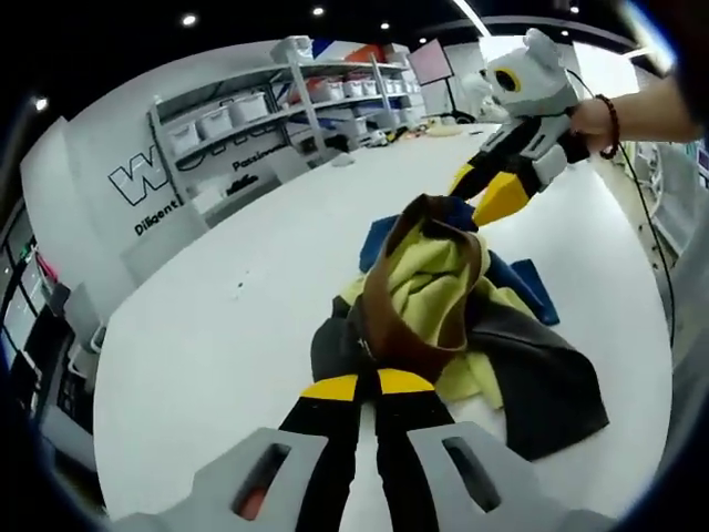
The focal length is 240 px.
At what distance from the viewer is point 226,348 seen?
24.2cm

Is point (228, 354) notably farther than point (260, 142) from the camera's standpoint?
No

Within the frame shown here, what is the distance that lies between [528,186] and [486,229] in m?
0.17

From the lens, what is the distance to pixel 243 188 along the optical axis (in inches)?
69.67

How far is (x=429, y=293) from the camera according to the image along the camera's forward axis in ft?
0.44

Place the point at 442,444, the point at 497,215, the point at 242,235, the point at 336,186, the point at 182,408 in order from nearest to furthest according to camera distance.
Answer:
the point at 442,444, the point at 497,215, the point at 182,408, the point at 242,235, the point at 336,186

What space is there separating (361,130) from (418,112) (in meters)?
1.97

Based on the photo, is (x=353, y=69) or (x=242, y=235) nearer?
(x=242, y=235)

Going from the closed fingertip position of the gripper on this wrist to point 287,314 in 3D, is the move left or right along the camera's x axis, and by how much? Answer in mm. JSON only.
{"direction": "left", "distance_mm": 83}

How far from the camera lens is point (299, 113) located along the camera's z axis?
2465 mm

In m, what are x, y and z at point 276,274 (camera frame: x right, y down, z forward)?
(-0.129, 0.013, 0.348)

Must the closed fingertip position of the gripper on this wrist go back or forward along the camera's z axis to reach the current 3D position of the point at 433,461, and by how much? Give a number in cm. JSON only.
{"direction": "back", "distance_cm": 8.2}

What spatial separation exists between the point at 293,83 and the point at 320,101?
544mm

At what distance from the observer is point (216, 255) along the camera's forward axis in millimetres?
513

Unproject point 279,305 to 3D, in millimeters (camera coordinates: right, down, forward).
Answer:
(-101, 50, 284)

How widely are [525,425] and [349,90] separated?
10.996 ft

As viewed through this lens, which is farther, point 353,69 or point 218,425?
point 353,69

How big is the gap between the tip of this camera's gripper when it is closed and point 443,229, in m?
0.10

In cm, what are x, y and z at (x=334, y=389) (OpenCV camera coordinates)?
(-1.1, 5.1, 8.8)

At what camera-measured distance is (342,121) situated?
3.14 m

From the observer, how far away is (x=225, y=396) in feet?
0.61

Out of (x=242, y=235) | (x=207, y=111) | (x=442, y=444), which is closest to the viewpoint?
(x=442, y=444)

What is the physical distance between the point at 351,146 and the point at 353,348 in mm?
2703

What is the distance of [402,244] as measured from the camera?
6.14 inches

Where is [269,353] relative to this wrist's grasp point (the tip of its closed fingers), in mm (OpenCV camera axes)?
(-92, 41, 98)

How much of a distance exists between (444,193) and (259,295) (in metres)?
0.38

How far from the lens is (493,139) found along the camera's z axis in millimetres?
191
